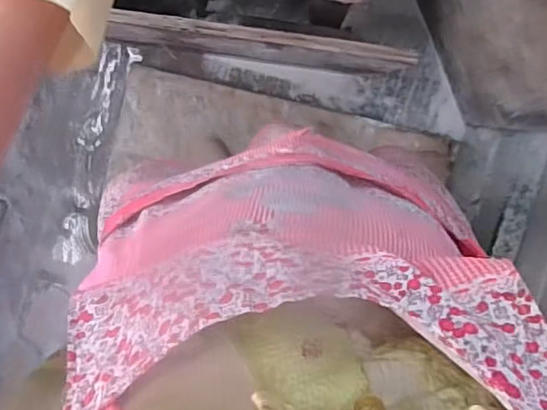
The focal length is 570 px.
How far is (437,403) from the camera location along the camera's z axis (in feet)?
0.684

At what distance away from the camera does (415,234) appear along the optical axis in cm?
38.1

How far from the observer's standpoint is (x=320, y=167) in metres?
0.448

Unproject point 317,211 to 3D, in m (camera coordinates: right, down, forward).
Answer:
(0.025, 0.002, 0.365)

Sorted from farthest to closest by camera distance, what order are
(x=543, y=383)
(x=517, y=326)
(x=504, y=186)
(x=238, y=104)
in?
(x=238, y=104) → (x=504, y=186) → (x=517, y=326) → (x=543, y=383)

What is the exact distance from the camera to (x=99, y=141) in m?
1.227

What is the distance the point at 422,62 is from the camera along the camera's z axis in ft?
3.868

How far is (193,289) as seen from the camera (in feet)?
0.682

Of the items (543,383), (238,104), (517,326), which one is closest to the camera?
(543,383)

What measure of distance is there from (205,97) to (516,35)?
60.2cm

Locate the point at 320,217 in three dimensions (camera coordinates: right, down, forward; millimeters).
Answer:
(27, 6, 358)

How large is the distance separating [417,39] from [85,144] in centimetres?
75.0

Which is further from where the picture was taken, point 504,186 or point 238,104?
point 238,104

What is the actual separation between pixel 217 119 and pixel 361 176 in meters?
0.767

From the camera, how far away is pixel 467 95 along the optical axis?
44.12 inches

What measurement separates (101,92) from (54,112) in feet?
0.398

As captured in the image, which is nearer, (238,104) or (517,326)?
(517,326)

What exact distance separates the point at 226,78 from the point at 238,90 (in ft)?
0.138

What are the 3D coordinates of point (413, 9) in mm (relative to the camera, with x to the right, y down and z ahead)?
(290, -416, 1192)

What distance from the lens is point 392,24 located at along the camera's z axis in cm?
116.7

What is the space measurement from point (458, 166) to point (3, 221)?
100.0 centimetres

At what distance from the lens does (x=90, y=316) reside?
0.754ft
